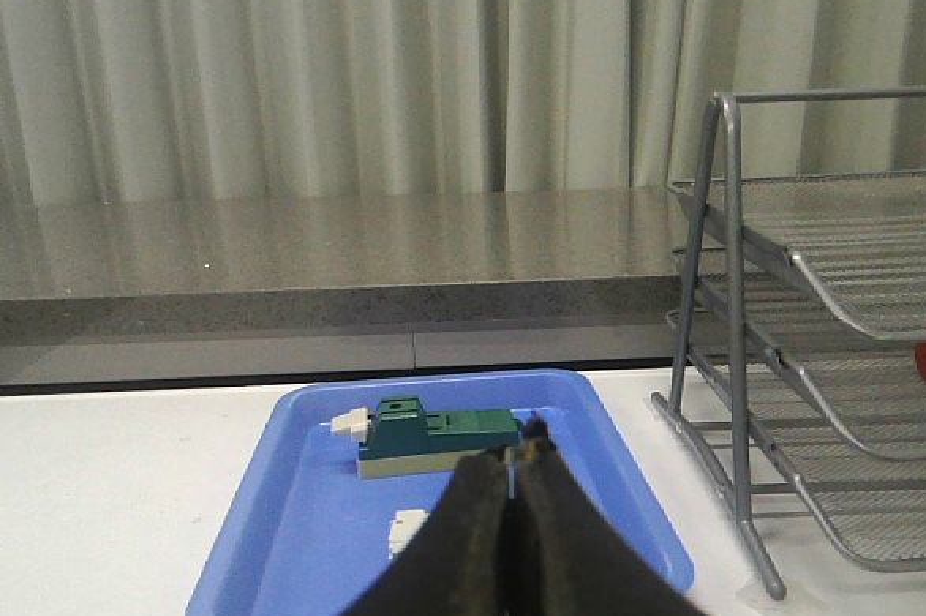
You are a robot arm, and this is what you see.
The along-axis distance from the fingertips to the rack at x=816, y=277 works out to 27.6 cm.
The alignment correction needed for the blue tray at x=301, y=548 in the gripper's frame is 12.1 cm to the left and 22.3 cm down.
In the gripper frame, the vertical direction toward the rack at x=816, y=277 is down.
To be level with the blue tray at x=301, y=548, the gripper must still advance 30.6 cm.
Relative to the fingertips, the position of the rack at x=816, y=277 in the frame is higher.
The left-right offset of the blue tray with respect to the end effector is 12.1 cm to the left.
